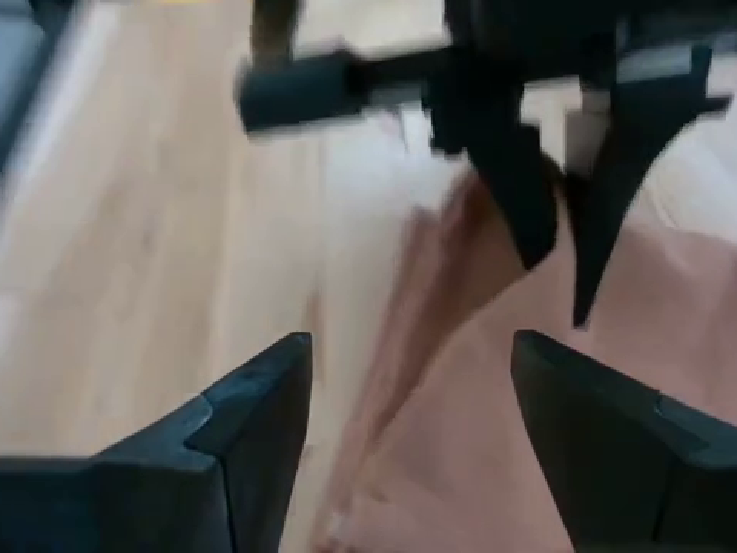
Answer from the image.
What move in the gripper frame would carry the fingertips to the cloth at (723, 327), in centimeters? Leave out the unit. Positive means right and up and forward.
(+14.7, -4.4, +10.4)

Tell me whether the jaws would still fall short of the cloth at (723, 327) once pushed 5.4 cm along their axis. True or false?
True

